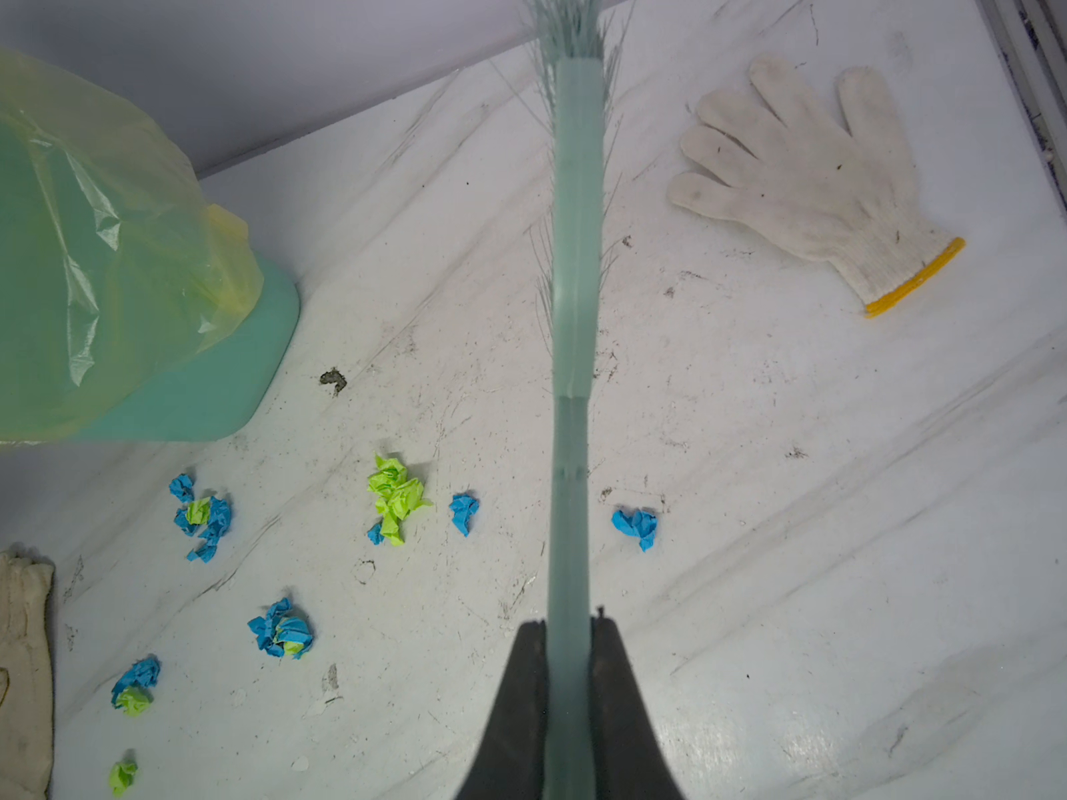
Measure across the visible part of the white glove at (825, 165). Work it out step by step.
Actual size ≈ 21.6 cm
Edge pixels: (704, 96), (964, 245)
Size in the image = sqrt((964 - 704)^2 + (245 - 96)^2) = 300 px
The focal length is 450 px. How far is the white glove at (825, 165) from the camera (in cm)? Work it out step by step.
Distance from the camera = focal length * actual size / size in the image = 450 * 21.6 / 300 = 32.4 cm
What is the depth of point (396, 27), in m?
0.44
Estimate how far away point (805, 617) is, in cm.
29.9
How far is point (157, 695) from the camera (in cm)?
43.2
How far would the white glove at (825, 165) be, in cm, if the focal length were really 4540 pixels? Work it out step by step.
Distance from the camera = focal length * actual size / size in the image = 4540 * 21.6 / 300 = 326.9 cm
